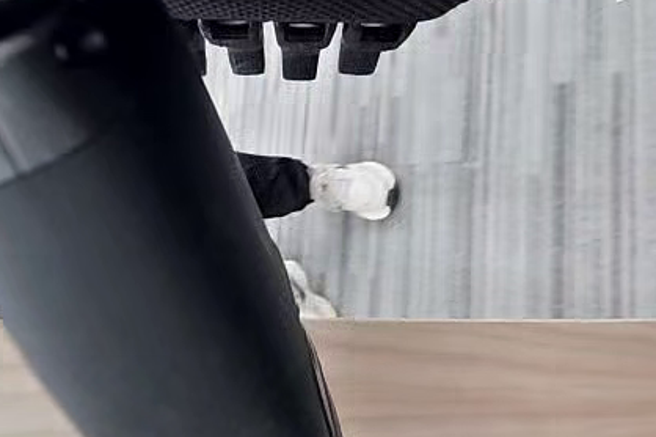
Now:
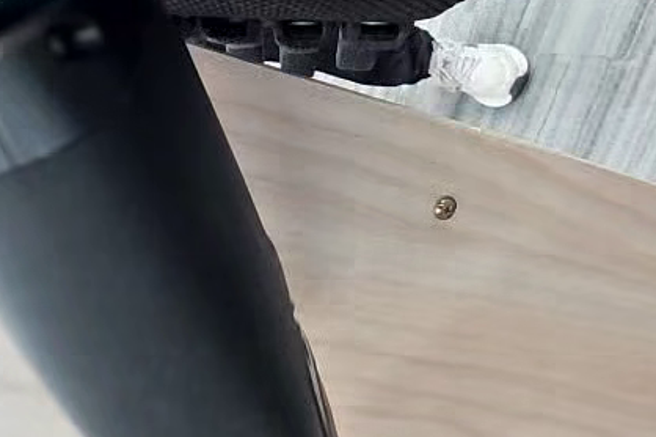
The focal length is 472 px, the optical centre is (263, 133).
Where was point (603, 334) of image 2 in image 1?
out of view
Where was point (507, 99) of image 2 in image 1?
[387, 211]
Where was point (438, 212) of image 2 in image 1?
hidden
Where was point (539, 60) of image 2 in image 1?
[401, 172]
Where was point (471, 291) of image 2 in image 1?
out of view
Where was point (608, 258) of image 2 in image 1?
[514, 422]
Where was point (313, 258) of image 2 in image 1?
out of view
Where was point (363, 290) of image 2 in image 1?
out of view
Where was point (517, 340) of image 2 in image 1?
out of view
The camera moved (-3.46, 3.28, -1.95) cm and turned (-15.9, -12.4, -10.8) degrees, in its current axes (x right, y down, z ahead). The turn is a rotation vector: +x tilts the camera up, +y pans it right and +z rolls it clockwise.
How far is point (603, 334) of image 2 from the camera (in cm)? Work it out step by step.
In image 1: out of view, so can't triangulate
Depth by eye ≈ 24.7 cm
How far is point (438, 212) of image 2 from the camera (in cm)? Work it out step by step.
In image 1: hidden, so can't triangulate
Depth by eye ≈ 21.0 cm
